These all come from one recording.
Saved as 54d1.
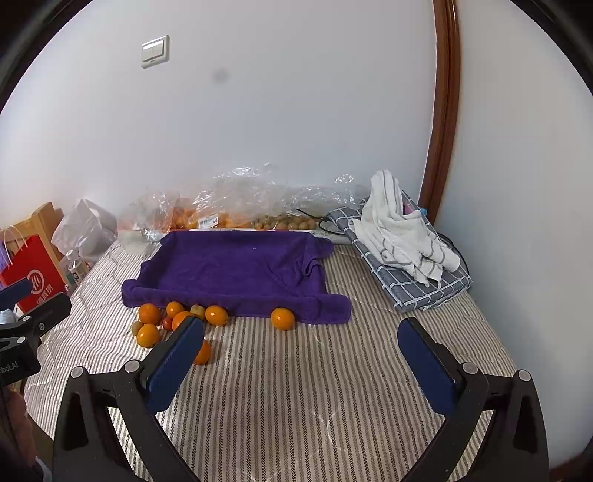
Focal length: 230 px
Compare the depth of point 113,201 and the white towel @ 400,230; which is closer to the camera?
The white towel @ 400,230.
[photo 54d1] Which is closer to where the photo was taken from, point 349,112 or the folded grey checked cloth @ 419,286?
The folded grey checked cloth @ 419,286.
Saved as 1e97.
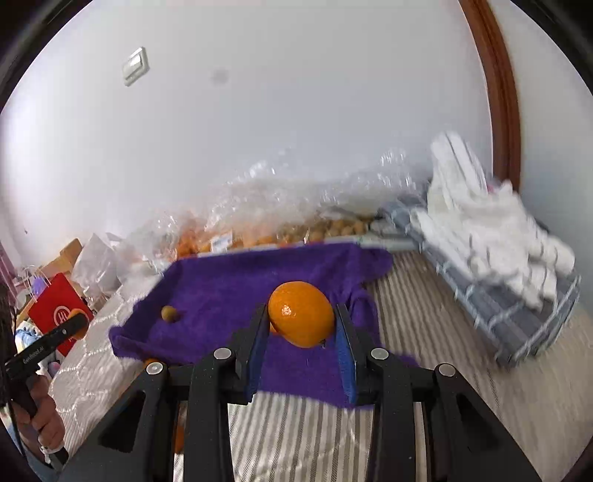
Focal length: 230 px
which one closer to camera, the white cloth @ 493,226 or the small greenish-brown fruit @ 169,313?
The white cloth.
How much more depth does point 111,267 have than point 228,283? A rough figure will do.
0.16 metres.
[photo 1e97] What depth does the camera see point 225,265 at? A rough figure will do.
0.37 metres.
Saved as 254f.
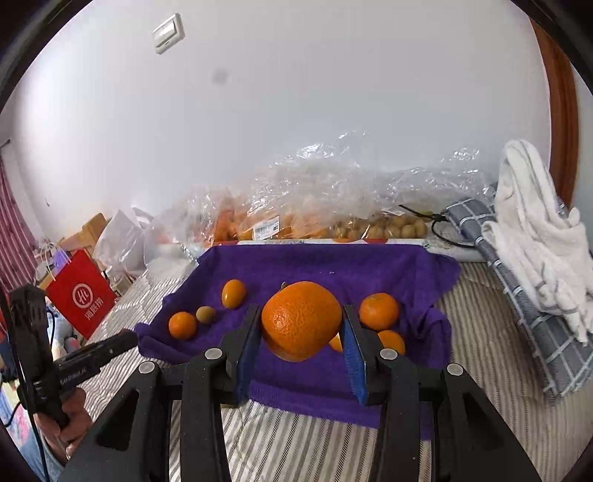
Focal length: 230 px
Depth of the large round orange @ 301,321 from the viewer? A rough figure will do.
0.10 metres.
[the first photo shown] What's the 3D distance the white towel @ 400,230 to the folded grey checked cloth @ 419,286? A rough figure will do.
0.11 metres.
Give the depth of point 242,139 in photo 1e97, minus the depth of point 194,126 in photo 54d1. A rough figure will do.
-0.07 metres.
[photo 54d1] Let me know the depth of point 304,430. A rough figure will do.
0.20 metres.
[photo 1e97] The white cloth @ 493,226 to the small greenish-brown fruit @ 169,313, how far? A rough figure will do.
0.43 metres.
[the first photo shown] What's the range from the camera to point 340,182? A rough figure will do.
0.54 metres.
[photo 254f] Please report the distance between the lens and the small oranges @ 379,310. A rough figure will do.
0.21 metres.
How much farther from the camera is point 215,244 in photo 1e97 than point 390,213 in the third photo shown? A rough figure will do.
0.11 metres.
